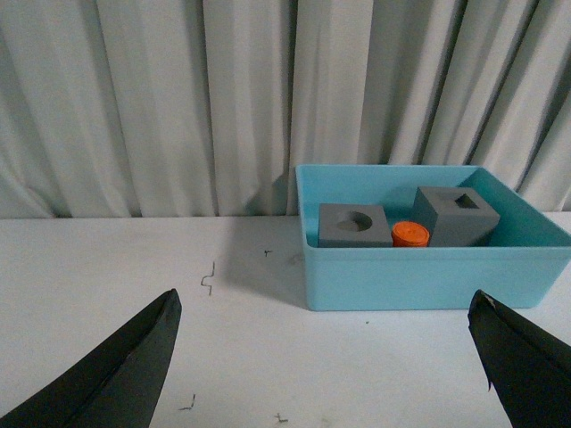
Q1. What's the distance to the surface at (136, 382) from the camera position? Round it. Tell me briefly.
A1. 8 cm or so.

Q2. Judging from the image, how far is the surface at (228, 86) from the surface at (127, 95)? Round it. Tell me briefly.
A2. Estimated: 15 cm.

Q3. What depth would a depth sensor at the camera report for the surface at (219, 156)? Round it. Tell me briefly.
A3. 56 cm, roughly.

Q4. What's the depth of the surface at (357, 263) in this frame? Round it. Tell me briefly.
A4. About 39 cm.

Q5. Compute the depth of the surface at (127, 95) in camera coordinates. Round it. Tell me briefly.
A5. Somewhere near 50 cm.

Q6. Measure the surface at (219, 156) to the surface at (357, 263), straight line. Round it. Tell me briefly.
A6. I get 29 cm.

